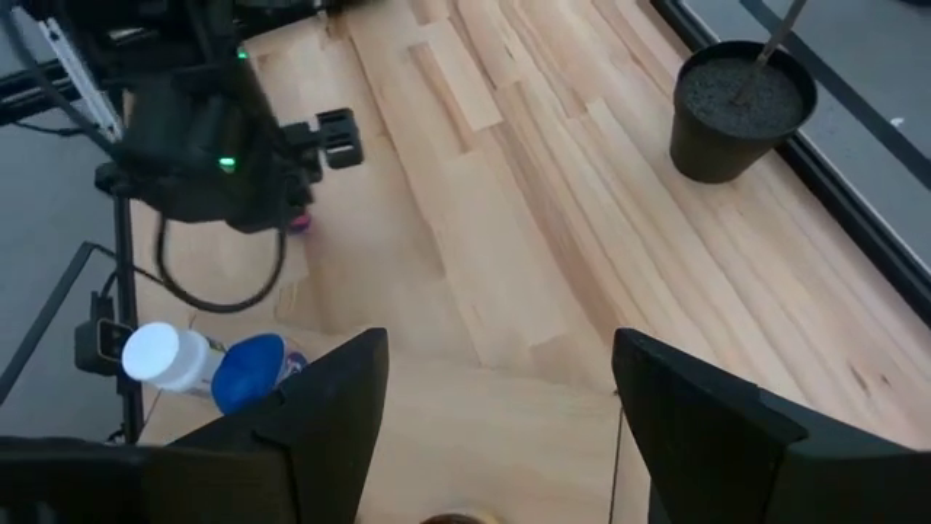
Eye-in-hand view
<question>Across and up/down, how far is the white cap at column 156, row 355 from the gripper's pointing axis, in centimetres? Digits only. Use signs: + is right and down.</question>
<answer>-23, 13</answer>
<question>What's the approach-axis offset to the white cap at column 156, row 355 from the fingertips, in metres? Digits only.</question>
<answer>0.20</answer>
